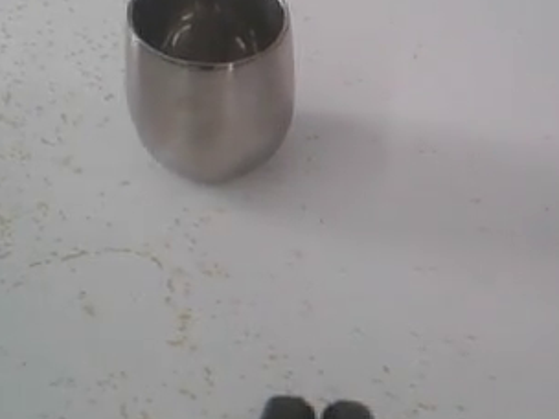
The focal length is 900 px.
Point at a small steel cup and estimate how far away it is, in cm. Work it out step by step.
Location: (186, 30)
Edge pixels: (127, 75), (293, 75)
Apparent size = 293 − 127 = 166 px
Actual size ≈ 6.9 cm
Distance = focal length × actual size / apparent size = 900 × 6.9 / 166 = 37.4 cm
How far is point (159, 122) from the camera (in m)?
0.38
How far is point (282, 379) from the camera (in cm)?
35.1
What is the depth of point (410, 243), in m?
0.40
